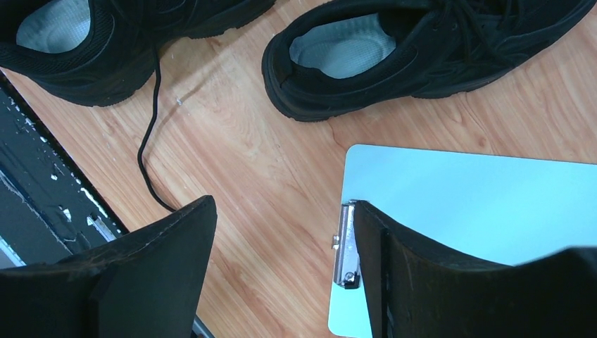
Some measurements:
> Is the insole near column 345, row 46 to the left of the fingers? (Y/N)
N
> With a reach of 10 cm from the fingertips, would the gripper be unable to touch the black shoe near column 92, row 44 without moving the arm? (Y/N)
Y
